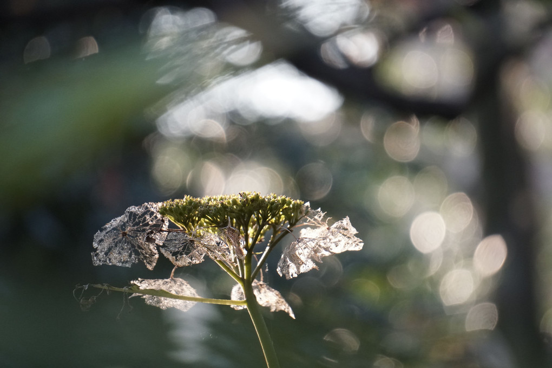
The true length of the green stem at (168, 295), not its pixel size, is 7 centimetres.
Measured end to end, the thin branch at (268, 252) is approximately 3 centimetres.
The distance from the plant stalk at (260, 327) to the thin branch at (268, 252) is 3 centimetres.
